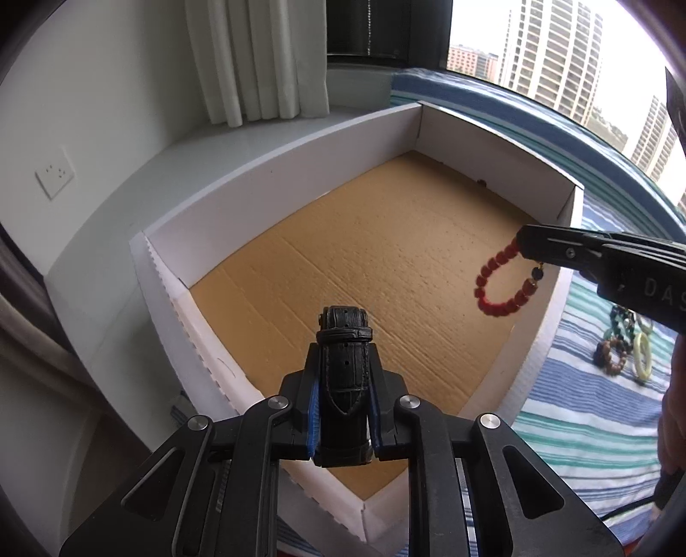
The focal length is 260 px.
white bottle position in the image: Not visible
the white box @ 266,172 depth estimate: 10 in
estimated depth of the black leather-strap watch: 4 in
